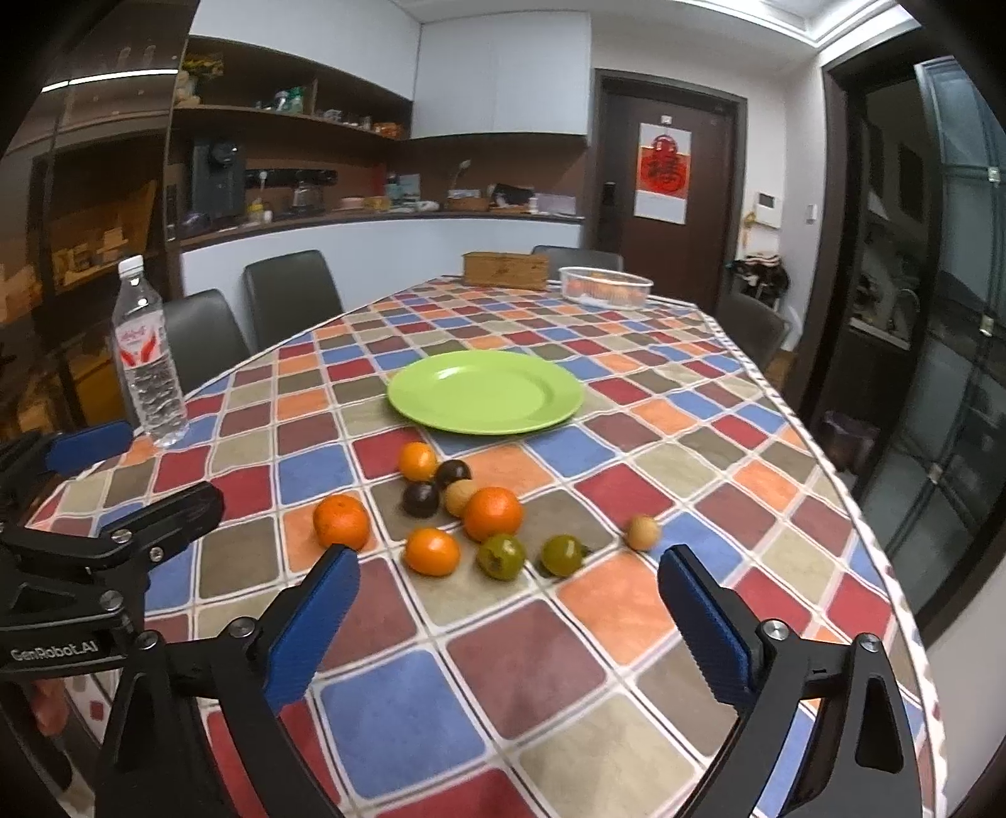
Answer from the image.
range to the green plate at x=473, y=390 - 457 mm
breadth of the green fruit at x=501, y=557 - 28 mm
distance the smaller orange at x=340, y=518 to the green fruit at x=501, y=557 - 106 mm
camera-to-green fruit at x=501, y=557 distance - 223 mm
